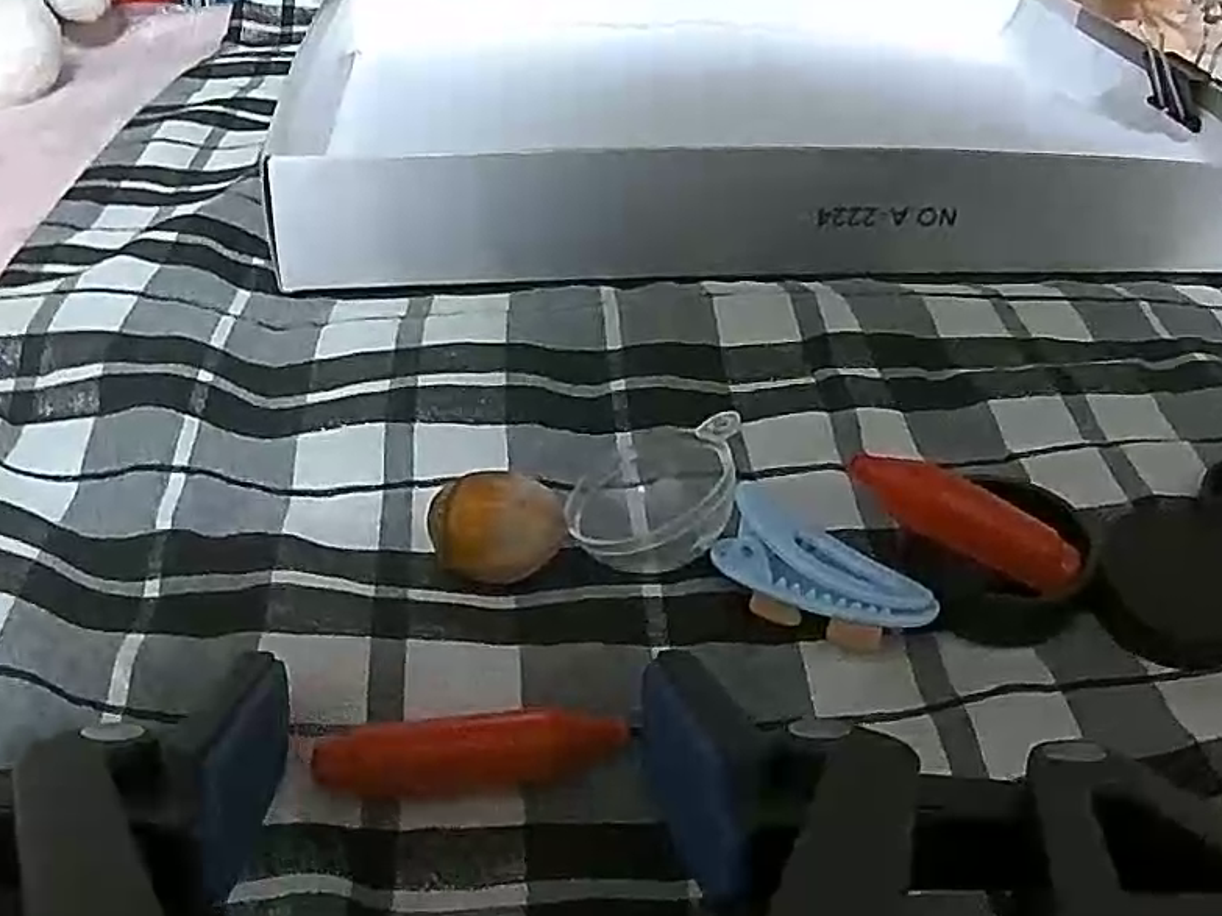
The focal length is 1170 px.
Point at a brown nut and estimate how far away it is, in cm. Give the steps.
Position in the image: (498, 525)
Opposite edges: (430, 537), (566, 523)
Size in pixels = sqrt((566 - 430)**2 + (537 - 523)**2) = 137 px
Actual size ~ 2.3 cm
Distance = focal length * actual size / size in pixels = 1170 * 2.3 / 137 = 19.6 cm
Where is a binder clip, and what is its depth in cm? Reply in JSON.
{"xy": [1174, 88], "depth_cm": 34.1}
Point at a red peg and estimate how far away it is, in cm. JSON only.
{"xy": [472, 754], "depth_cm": 15.6}
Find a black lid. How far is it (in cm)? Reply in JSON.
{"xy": [1182, 587], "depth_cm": 17.1}
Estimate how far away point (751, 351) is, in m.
0.248
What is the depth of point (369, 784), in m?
0.155
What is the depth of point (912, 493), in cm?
17.8
